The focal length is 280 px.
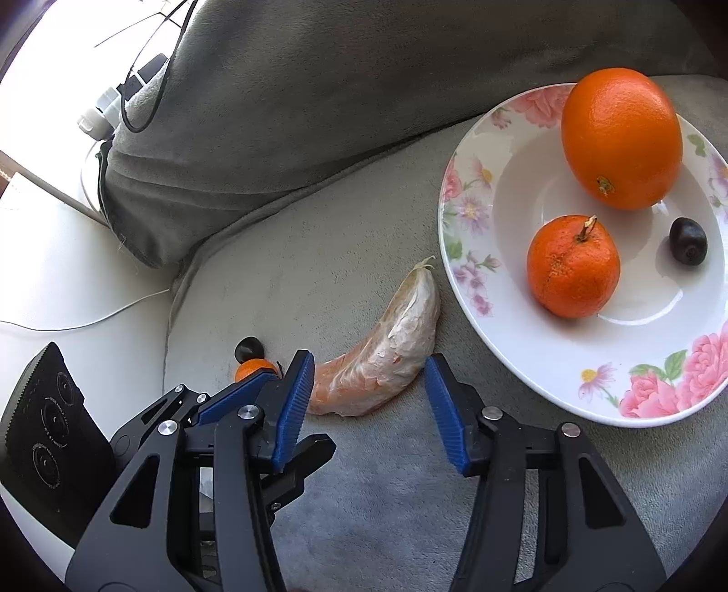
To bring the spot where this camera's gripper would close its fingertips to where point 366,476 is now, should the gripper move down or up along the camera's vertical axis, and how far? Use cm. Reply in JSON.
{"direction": "down", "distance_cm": 6.4}

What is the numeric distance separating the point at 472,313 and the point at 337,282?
4.23 inches

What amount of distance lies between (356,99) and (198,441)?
0.205 m

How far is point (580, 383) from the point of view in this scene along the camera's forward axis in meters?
0.070

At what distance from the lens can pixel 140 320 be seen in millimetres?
318

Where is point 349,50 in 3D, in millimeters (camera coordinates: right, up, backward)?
(-10, 142, -123)

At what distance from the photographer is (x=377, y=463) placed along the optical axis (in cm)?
12.5

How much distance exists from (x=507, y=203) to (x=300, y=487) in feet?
0.530

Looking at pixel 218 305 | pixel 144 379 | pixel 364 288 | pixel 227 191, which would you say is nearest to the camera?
pixel 364 288

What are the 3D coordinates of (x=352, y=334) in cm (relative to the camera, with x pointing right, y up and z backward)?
(-0.8, -2.7, -16.4)

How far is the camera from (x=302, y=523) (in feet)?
0.417

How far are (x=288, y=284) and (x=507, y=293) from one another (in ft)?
0.538

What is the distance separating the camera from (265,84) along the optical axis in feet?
0.452

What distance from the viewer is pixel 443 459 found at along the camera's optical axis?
10.9 cm

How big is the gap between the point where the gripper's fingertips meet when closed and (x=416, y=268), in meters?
0.057

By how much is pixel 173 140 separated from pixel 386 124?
0.570ft

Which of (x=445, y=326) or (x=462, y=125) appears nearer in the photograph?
(x=445, y=326)

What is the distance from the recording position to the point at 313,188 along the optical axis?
0.820ft

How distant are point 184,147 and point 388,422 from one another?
0.252 m

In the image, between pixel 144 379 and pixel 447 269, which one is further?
pixel 144 379

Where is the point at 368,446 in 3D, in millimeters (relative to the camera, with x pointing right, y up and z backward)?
(1, -84, -132)

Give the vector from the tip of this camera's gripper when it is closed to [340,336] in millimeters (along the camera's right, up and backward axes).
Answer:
(-17, 7, -40)

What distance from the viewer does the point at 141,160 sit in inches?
7.36

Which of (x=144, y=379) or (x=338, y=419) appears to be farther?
(x=144, y=379)

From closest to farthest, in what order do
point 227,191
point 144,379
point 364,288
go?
point 364,288 < point 227,191 < point 144,379

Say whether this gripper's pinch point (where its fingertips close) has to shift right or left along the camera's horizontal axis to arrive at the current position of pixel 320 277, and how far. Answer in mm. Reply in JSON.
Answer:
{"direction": "left", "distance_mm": 34}

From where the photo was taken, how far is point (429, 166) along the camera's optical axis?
0.583 feet
